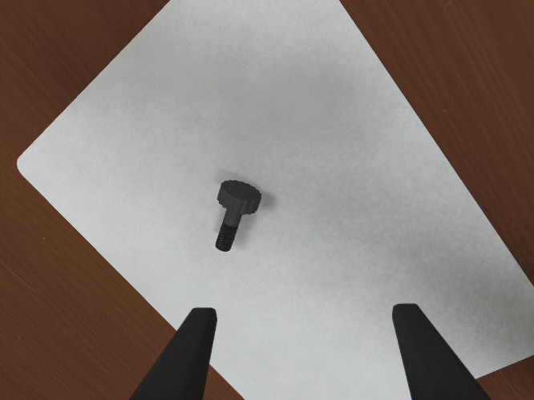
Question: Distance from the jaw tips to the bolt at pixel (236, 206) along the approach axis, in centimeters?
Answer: 11.3

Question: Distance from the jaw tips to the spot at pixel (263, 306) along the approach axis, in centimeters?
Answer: 12.4

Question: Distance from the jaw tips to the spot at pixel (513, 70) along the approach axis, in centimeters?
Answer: 12.7

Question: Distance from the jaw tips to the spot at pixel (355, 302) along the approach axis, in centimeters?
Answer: 11.8

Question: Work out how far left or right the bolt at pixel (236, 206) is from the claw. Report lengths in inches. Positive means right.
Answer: -1.3

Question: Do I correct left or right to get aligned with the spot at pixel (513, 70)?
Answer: right

